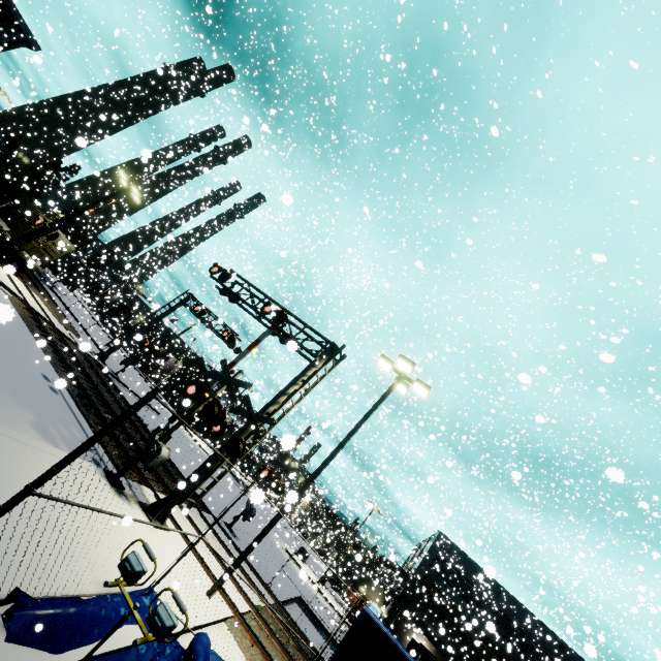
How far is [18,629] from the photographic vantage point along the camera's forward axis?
13.4 ft

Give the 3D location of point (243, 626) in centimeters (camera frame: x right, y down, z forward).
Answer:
(-269, 911, 1018)

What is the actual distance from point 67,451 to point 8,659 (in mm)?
7402

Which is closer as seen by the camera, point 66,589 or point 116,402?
point 66,589

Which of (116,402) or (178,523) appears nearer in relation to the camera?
(178,523)

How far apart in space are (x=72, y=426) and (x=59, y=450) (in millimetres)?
3753

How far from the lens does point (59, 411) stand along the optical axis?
11.8 m

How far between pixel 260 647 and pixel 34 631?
816 centimetres

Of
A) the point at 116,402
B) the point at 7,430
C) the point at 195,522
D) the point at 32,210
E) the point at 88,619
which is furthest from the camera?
the point at 32,210

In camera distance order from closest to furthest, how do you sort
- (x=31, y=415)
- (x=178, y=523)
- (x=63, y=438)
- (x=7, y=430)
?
(x=7, y=430)
(x=31, y=415)
(x=63, y=438)
(x=178, y=523)

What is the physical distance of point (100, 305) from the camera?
63.8 m

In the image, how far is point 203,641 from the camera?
272 inches

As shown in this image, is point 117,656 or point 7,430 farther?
point 7,430

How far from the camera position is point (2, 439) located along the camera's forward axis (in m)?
7.05

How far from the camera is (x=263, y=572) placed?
18.2 metres

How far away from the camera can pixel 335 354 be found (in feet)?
45.0

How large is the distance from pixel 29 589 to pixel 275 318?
10.8m

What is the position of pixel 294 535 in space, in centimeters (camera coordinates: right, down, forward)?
(-754, 4338, 6994)

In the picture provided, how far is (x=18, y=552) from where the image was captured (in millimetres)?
5137

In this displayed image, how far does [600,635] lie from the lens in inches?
275

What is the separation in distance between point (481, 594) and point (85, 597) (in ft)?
167

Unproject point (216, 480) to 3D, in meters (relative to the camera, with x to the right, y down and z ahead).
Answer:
(-4.05, 5.33, 11.72)

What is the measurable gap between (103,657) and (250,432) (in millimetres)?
7000
